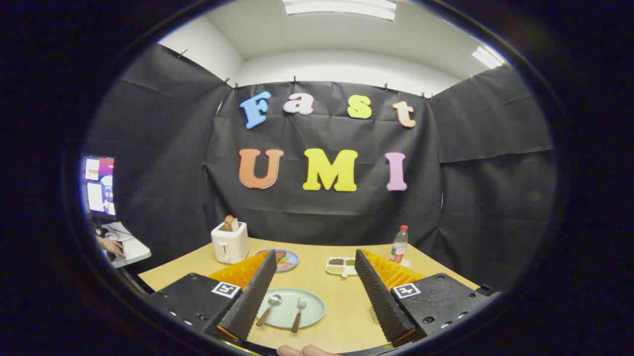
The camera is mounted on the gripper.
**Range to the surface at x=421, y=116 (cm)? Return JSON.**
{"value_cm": 100.5}

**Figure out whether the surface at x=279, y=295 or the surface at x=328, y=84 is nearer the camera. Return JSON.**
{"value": "surface at x=279, y=295"}

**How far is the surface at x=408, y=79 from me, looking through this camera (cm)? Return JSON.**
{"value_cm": 109.6}

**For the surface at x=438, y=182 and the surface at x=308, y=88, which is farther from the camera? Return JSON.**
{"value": "surface at x=308, y=88"}

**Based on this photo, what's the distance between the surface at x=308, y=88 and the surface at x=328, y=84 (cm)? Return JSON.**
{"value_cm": 17.6}

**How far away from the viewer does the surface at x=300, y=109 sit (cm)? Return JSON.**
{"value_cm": 109.1}

